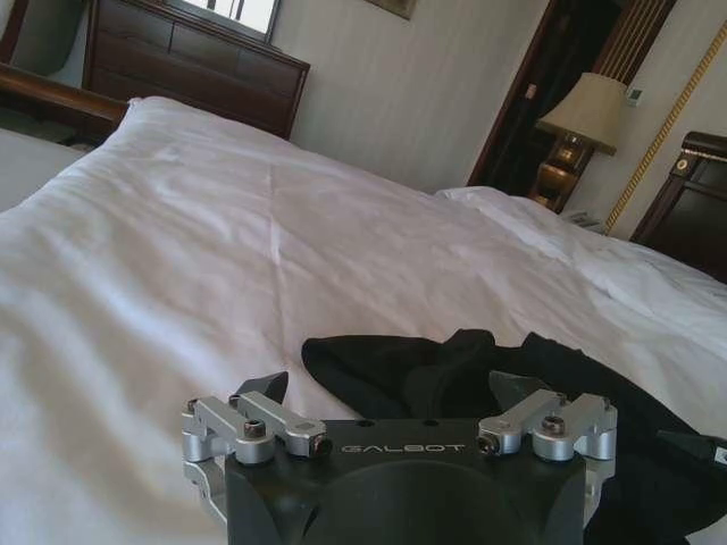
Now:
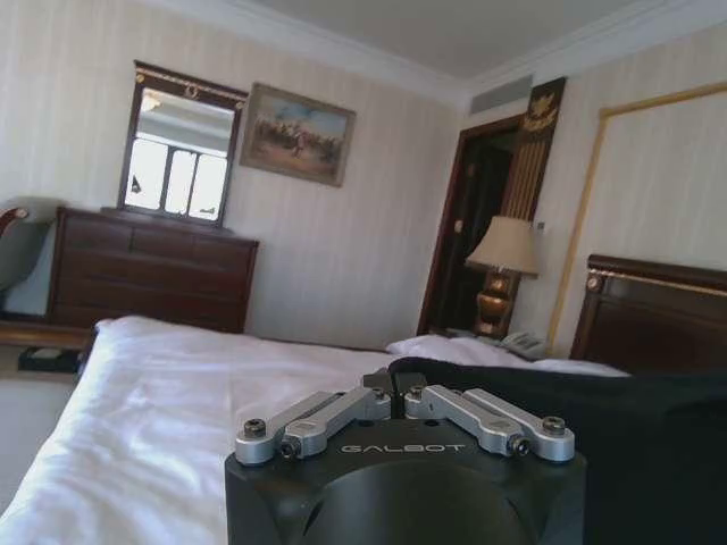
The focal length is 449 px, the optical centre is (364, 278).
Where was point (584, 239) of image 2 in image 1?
[685, 115]
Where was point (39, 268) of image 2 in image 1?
[73, 57]
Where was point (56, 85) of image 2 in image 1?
out of view
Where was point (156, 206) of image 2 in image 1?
[203, 4]
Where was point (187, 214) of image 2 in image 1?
[237, 20]
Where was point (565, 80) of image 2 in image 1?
out of view
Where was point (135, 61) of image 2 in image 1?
out of view
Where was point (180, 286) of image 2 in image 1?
[220, 101]
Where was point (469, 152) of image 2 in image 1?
[566, 2]
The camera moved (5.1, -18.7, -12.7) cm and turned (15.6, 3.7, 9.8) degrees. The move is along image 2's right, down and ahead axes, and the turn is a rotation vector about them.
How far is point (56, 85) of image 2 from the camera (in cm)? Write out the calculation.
Same point in image 1: out of view, so can't triangulate
Estimated depth ≈ 283.4 cm
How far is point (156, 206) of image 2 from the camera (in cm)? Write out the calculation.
Same point in image 1: (203, 4)
Lens distortion: small
With the camera's turn undone = (203, 4) rotated by (-15.6, -3.7, -9.8) degrees = (158, 175)
Shift in y = 175 − 206 = -31 px
Pixels from centre = 175 − 278 = -103 px
Depth = (focal length × move down − pixels from centre × move ahead) / shift = (449 × (-18.7) − (-103) × (-12.7)) / (-31) = (-8396.3 − 1308.1) / (-31) = -9704.4 / (-31) = 313.0 cm
